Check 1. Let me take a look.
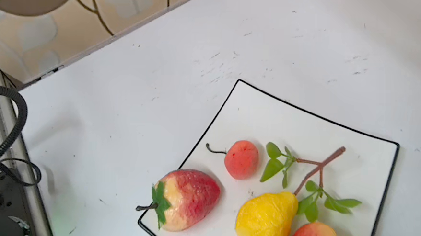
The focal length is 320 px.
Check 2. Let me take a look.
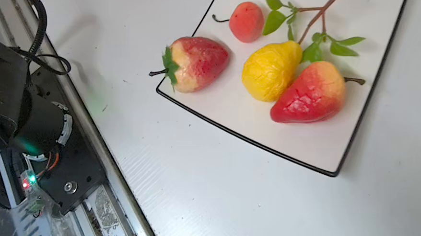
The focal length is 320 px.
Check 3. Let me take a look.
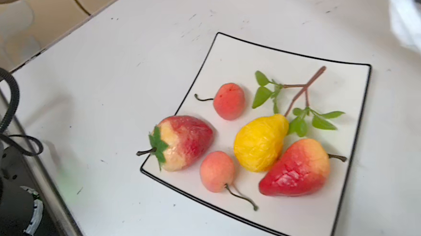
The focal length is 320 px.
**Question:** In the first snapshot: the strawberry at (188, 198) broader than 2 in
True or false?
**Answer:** true

